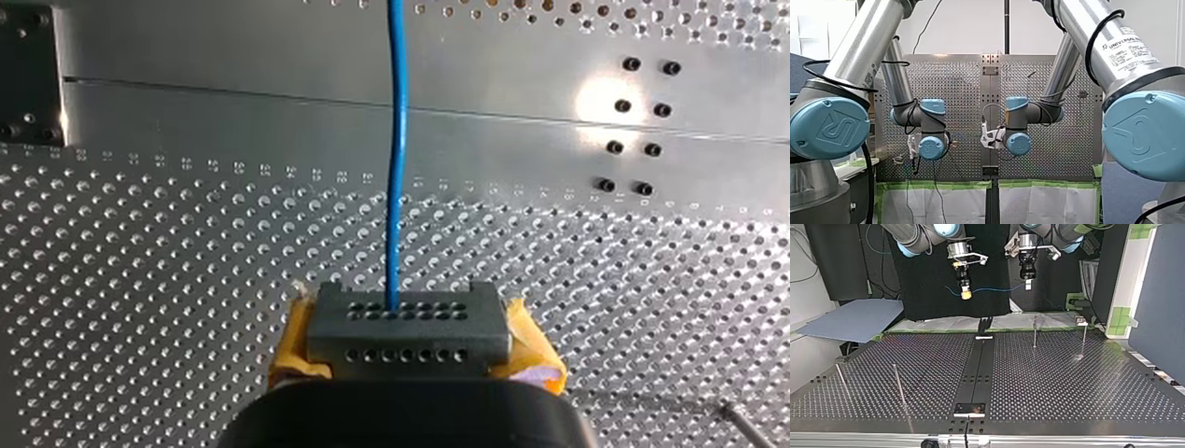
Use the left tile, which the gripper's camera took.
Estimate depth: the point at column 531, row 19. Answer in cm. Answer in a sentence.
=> The point at column 531, row 19 has a depth from the camera of 40.4 centimetres.
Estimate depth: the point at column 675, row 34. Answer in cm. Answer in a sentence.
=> The point at column 675, row 34 has a depth from the camera of 40.8 centimetres.
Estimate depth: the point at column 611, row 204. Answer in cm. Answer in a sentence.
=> The point at column 611, row 204 has a depth from the camera of 44.7 centimetres.
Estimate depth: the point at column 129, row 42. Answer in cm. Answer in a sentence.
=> The point at column 129, row 42 has a depth from the camera of 40.7 centimetres.
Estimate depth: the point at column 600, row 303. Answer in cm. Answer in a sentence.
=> The point at column 600, row 303 has a depth from the camera of 47.2 centimetres.
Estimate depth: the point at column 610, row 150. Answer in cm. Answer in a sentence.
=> The point at column 610, row 150 has a depth from the camera of 43.2 centimetres.
